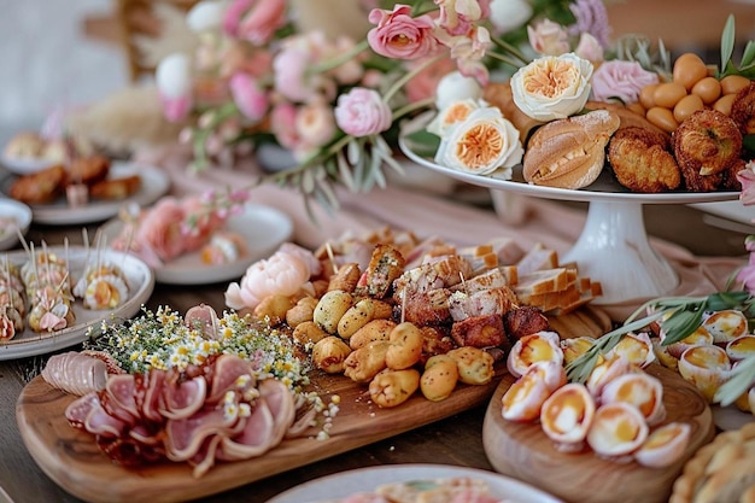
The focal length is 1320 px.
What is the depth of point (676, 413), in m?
0.847
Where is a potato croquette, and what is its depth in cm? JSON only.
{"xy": [707, 148], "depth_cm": 93.2}
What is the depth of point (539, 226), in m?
1.277
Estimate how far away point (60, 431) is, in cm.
86.4
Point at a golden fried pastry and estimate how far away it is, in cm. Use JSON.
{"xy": [569, 150], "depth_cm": 95.9}
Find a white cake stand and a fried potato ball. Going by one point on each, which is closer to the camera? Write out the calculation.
White cake stand: at (602, 228), depth ~ 106.9 cm
Fried potato ball: at (643, 161), depth ~ 94.3 cm
Depths: 94.3 < 106.9
Closer: fried potato ball
